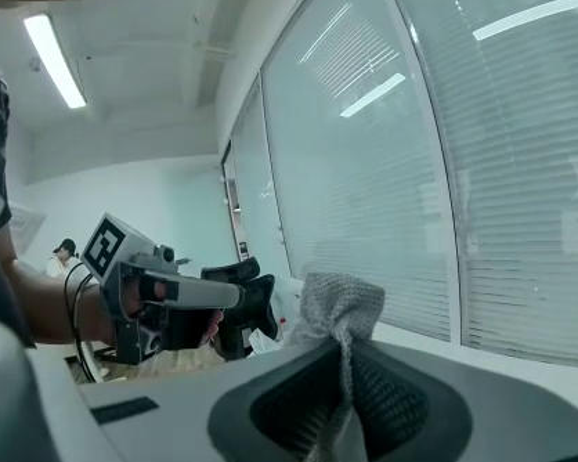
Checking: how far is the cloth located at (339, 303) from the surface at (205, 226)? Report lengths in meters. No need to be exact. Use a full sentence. Measured point to point, the cloth located at (339, 303) and the surface at (205, 226) are 3.12 meters apart.
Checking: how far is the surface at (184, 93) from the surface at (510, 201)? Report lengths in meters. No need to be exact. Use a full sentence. Measured point to point, the surface at (184, 93) and the surface at (510, 201) are 3.67 meters apart.
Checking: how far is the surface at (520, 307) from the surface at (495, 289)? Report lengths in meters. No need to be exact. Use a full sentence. Measured point to point, the surface at (520, 307) and the surface at (495, 289) are 0.08 meters apart.
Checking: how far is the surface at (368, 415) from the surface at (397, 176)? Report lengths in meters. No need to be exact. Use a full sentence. Measured point to point, the surface at (368, 415) and the surface at (397, 176) are 0.61 meters apart.
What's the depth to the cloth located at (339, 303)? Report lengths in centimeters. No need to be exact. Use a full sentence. The cloth located at (339, 303) has a depth from the camera of 10 centimeters.
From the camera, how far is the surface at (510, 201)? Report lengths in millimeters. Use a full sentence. Looking through the camera, the surface at (510, 201) is about 275 millimeters away.
